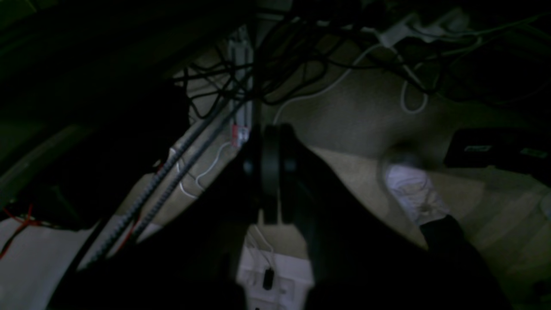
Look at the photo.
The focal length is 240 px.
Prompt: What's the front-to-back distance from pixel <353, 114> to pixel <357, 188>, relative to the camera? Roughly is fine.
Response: 196mm.

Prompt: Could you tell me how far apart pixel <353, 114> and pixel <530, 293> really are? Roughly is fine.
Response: 1457mm.

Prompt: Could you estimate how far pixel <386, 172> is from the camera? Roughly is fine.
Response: 929mm.

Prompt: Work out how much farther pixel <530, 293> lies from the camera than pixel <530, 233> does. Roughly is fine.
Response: 192mm.

